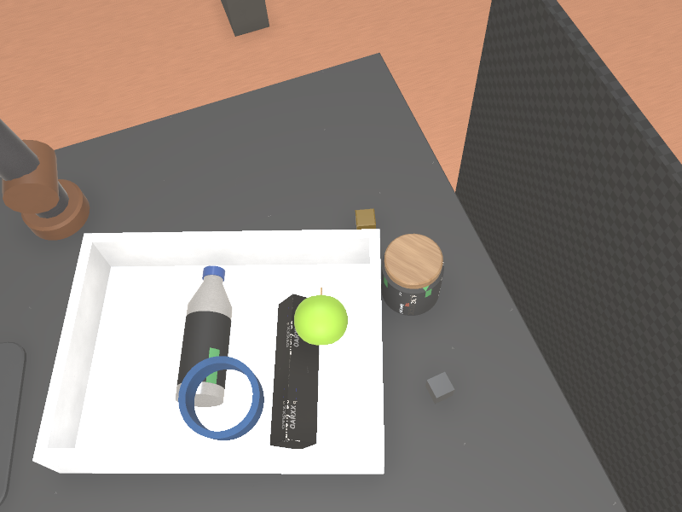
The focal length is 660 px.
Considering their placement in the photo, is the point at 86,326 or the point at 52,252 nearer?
the point at 86,326

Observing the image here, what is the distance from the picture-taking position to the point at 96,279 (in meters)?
0.90

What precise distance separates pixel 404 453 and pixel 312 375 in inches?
5.82

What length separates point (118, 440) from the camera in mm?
830

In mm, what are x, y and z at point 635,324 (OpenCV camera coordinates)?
(458, 107, 1027)

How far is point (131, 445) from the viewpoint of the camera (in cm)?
82.7

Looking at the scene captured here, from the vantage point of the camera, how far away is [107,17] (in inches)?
82.80

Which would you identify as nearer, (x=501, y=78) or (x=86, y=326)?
(x=86, y=326)

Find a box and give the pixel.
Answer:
[294,383]

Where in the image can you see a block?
(365,219)

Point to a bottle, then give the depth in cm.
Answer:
(207, 335), 83.0 cm

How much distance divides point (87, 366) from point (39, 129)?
1.26m

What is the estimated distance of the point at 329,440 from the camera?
0.82m

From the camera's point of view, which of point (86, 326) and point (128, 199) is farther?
point (128, 199)

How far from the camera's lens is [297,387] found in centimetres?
80.2

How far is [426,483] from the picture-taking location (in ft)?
2.60

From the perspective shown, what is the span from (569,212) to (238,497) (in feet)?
2.31

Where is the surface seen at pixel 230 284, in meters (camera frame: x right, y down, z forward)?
(-0.155, 0.040, 0.928)

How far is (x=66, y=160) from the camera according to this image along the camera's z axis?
1.05 meters

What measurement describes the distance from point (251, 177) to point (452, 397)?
0.45 m
